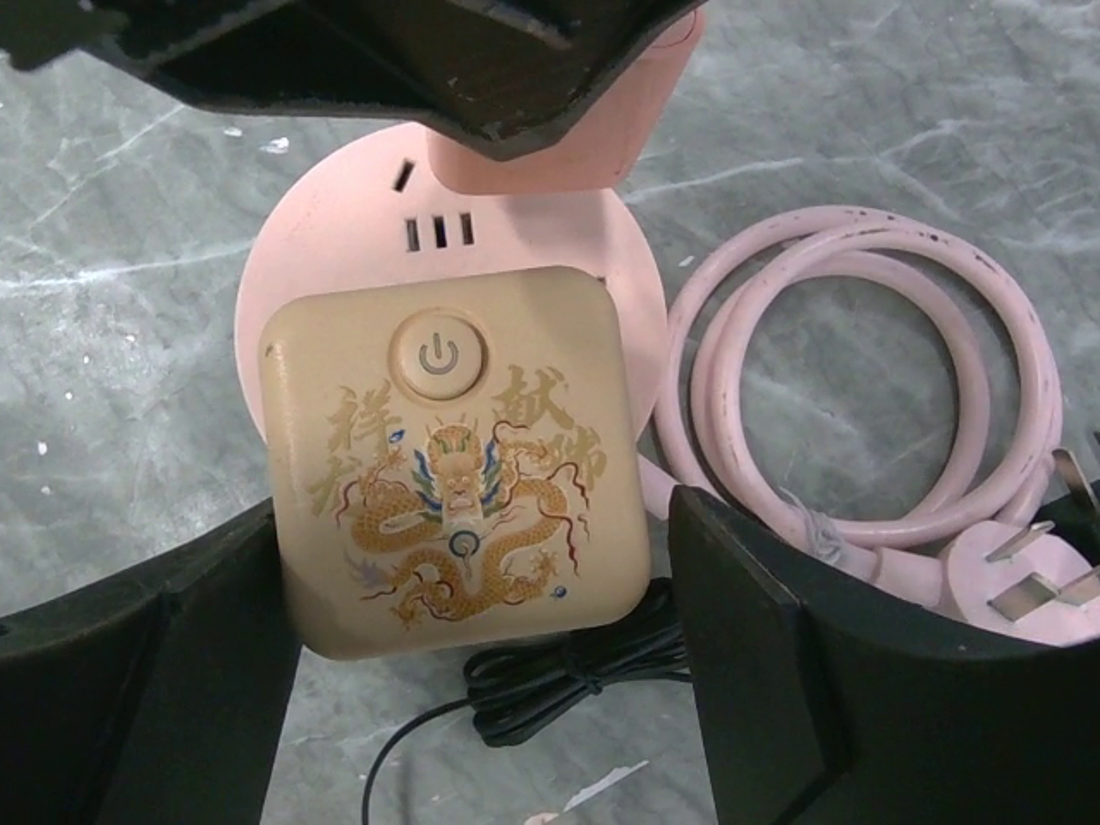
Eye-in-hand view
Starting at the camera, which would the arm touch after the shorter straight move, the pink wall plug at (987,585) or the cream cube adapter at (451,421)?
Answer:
The cream cube adapter
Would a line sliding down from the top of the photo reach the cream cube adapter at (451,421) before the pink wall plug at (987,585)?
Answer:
Yes
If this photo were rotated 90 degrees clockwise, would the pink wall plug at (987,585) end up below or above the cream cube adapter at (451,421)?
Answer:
Below
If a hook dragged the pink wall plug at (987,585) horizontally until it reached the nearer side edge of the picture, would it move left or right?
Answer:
Right
